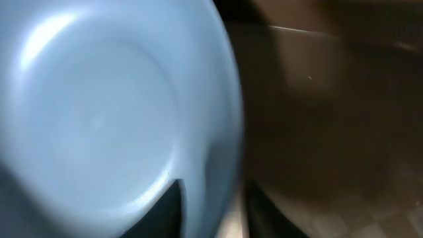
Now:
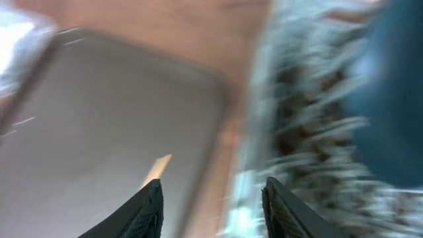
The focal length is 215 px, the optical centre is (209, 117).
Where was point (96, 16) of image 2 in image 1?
out of view
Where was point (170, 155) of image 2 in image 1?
out of view
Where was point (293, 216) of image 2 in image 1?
on the gripper
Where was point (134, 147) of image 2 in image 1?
out of view
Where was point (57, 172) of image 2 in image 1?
out of view
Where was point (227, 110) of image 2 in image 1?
out of view
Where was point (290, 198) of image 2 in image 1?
on the gripper
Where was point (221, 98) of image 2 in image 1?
out of view
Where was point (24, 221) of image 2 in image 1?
out of view
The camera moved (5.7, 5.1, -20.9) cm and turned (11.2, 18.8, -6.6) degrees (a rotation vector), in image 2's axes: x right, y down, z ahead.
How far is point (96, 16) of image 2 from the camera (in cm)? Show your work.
Same point in image 1: out of view, so can't triangulate
Depth by eye ≈ 36.3 cm
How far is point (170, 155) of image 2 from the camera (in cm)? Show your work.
Same point in image 1: out of view, so can't triangulate
Depth by eye ≈ 30.8 cm
